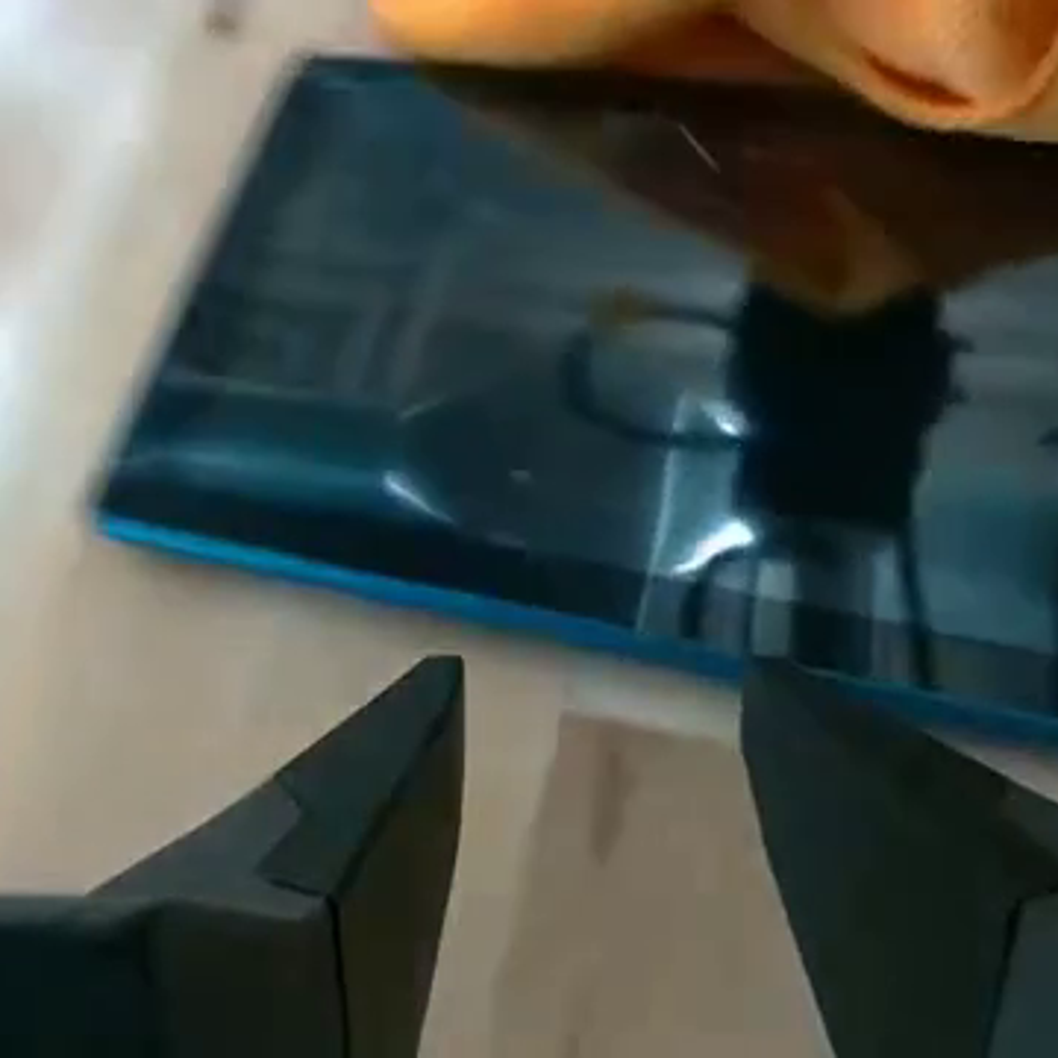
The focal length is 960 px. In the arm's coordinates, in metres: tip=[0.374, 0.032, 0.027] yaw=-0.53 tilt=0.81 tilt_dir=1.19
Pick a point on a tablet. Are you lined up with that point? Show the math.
Tablet: at (695, 377)
Spot straight below the gripper: (625, 780)
Error right in the picture ≈ 0.016 m
Error up in the picture ≈ 0.069 m
Picture right, in the arm's axes = (cos(yaw), sin(yaw)) = (cos(-0.53), sin(-0.53)) = (0.863, -0.506)
Picture up, in the arm's axes = (-sin(yaw), cos(yaw)) = (0.506, 0.863)
Move = error right × picture right + error up × picture up = 0.016 × (0.863, -0.506) + 0.069 × (0.506, 0.863) = (0.049, 0.051) m
New position = tip + move = (0.374, 0.032) + (0.049, 0.051) = (0.423, 0.083) m
Distance to move = √(0.049² + 0.051²) = 0.071 m
Lined up (within 0.02 m)? 0.071 ≥ 0.02, so no
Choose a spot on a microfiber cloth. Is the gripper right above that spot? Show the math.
Microfiber cloth: at (1000, 69)
Spot straight below the gripper: (625, 780)
Error right in the picture ≈ 0.069 m
Error up in the picture ≈ 0.106 m
Picture right, in the arm's axes = (cos(yaw), sin(yaw)) = (cos(-0.53), sin(-0.53)) = (0.863, -0.506)
Picture up, in the arm's axes = (-sin(yaw), cos(yaw)) = (0.506, 0.863)
Move = error right × picture right + error up × picture up = 0.069 × (0.863, -0.506) + 0.106 × (0.506, 0.863) = (0.113, 0.057) m
New position = tip + move = (0.374, 0.032) + (0.113, 0.057) = (0.487, 0.089) m
Distance to move = √(0.113² + 0.057²) = 0.127 m
Lined up (within 0.02 m)? 0.127 ≥ 0.02, so no
